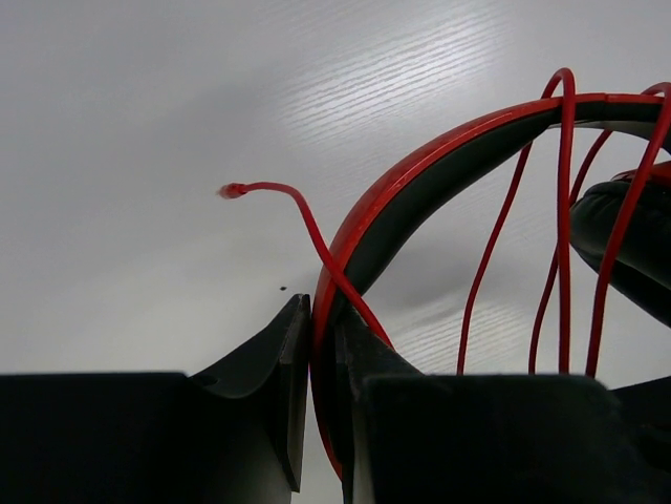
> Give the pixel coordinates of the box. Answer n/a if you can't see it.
n/a
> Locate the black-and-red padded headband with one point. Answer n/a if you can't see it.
(450, 162)
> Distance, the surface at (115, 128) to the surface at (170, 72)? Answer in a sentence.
The actual distance between the surface at (115, 128) and the surface at (170, 72) is close to 0.057m.
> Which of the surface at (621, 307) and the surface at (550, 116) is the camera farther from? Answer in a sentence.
Ranking the surface at (621, 307) and the surface at (550, 116) by depth, the farther comes out as the surface at (621, 307).
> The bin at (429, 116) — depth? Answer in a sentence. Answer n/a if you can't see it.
n/a
